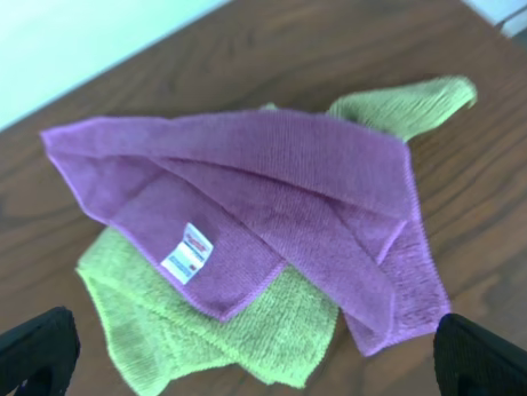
Sideways distance, fingertips to the small white tag? Reply in plain English.
Best guess: 0.042 metres to the left.
What is the depth gap between the gripper fingertips and the small white tag, along the approach direction only? Reply in plain English.
0.121 metres or so.
